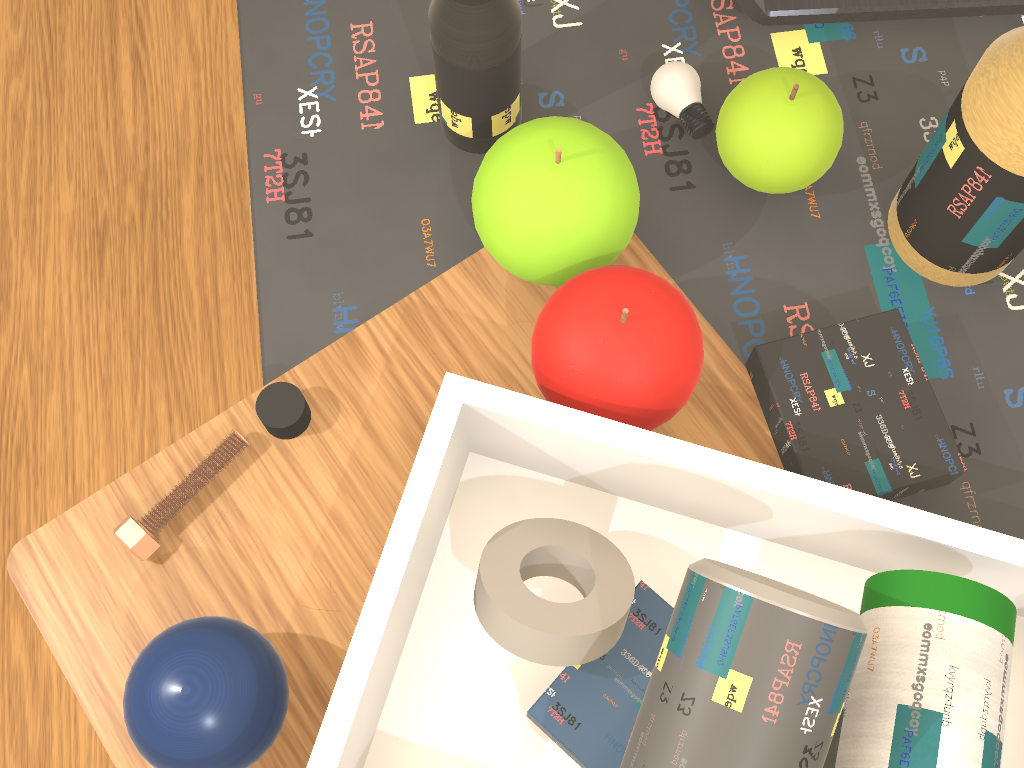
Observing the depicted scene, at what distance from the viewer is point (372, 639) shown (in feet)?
1.462

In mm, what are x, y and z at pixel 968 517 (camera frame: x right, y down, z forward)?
(213, 62, 537)

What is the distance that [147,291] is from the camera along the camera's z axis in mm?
1249

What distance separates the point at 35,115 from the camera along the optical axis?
1.326 metres

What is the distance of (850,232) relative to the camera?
1.931 feet

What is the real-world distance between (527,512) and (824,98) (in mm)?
244

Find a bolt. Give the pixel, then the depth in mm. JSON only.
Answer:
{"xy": [145, 530], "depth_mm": 523}

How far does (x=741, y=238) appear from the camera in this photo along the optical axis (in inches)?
23.14

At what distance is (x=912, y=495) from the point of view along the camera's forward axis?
54.1cm

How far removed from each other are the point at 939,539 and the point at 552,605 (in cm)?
15.6

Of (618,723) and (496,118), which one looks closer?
(618,723)

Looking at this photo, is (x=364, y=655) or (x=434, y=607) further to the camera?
(x=434, y=607)

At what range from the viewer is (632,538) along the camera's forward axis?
532mm

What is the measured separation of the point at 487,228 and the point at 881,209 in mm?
211

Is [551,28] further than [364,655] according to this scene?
Yes

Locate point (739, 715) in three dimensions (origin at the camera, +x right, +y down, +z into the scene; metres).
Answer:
(0.075, 0.110, 0.381)

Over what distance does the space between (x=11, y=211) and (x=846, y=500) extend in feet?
3.610

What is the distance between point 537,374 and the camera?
518 mm
